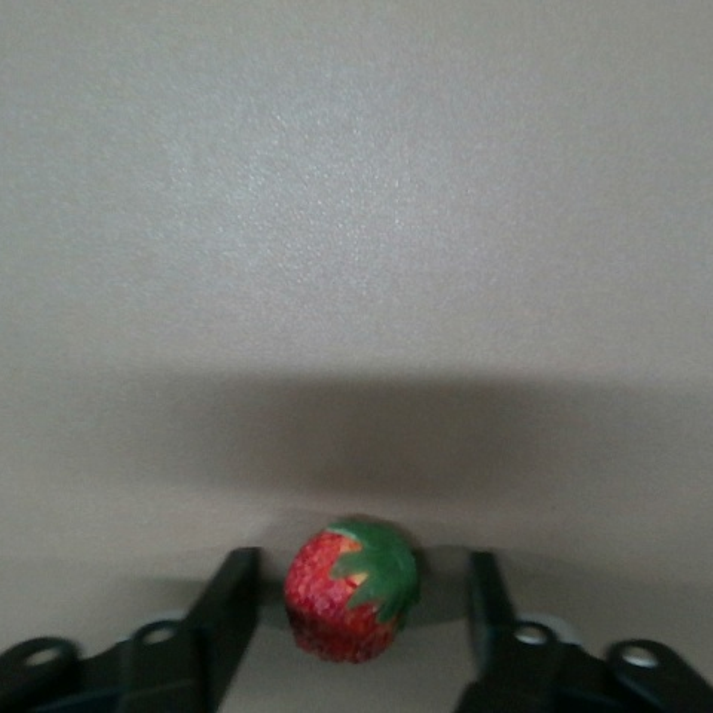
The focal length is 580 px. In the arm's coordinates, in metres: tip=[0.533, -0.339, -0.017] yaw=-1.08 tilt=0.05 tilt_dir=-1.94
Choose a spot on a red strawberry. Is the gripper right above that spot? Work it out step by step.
Red strawberry: at (351, 587)
Spot straight below the gripper: (360, 580)
Error right in the picture ≈ 0.000 m
Error up in the picture ≈ 0.015 m
Picture right, in the arm's axes = (cos(yaw), sin(yaw)) = (cos(-1.08), sin(-1.08)) = (0.471, -0.882)
Picture up, in the arm's axes = (-sin(yaw), cos(yaw)) = (0.882, 0.471)
Move = error right × picture right + error up × picture up = 0.000 × (0.471, -0.882) + 0.015 × (0.882, 0.471) = (0.013, 0.007) m
Target = tip + move = (0.533, -0.339) + (0.013, 0.007) = (0.546, -0.332) m
Length of the move = √(0.013² + 0.007²) = 0.015 m
Lined up (within 0.02 m)? 0.015 < 0.02, so yes
